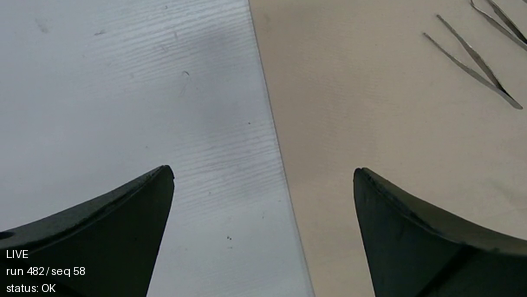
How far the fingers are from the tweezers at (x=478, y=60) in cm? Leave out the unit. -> 28.6
